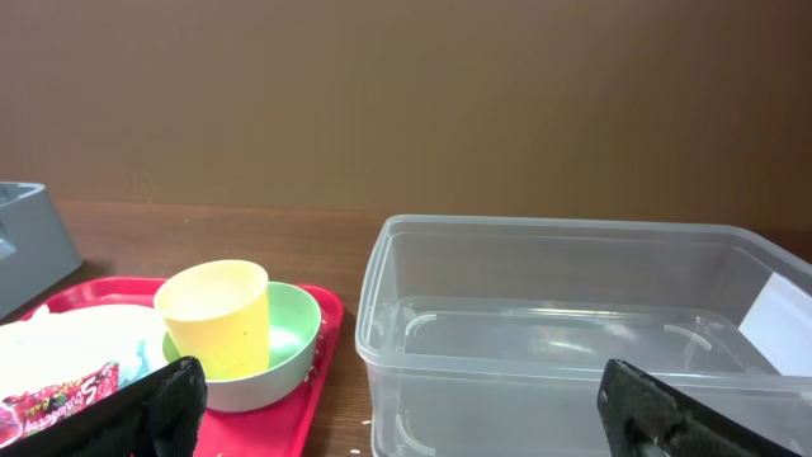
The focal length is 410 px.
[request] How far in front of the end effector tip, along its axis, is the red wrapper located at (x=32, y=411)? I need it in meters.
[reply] Around 0.123 m.
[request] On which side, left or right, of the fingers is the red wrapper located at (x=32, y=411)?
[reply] Left.
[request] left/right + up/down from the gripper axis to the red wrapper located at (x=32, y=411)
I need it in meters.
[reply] 0.247 m to the left, 0.154 m down.
